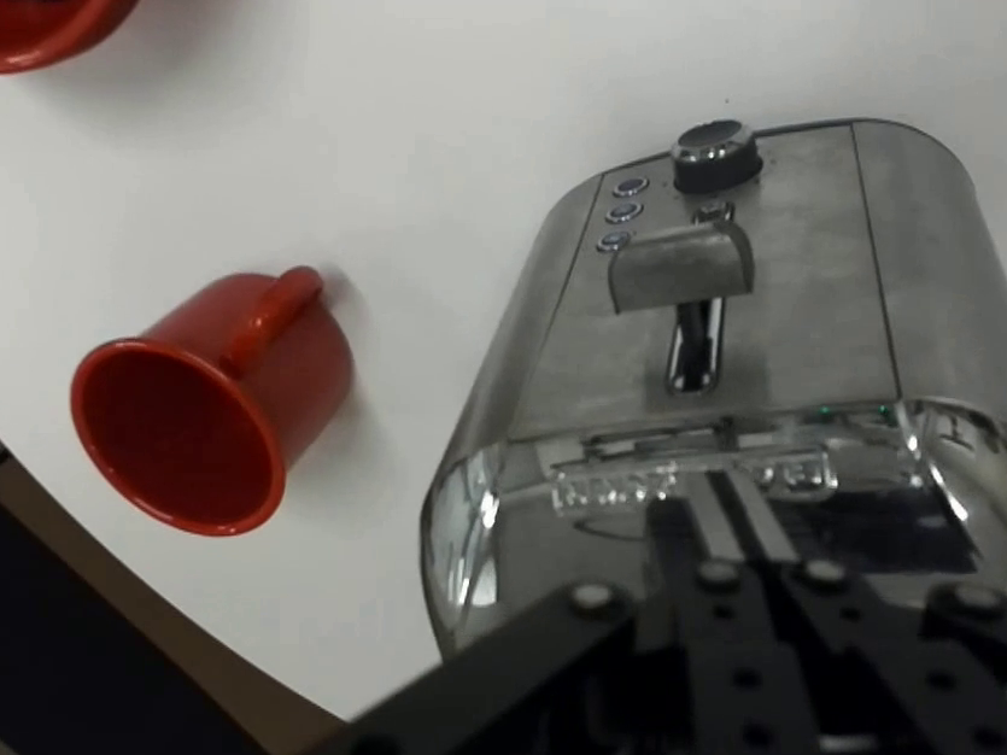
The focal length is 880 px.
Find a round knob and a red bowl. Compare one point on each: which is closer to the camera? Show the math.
Round knob: at (719, 161), depth ≈ 26.5 cm
Red bowl: at (44, 40), depth ≈ 29.5 cm
Compare the depths: 26.5 < 29.5
Closer: round knob
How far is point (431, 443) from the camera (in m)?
0.429
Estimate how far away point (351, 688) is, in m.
0.552
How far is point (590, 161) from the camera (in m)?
0.335
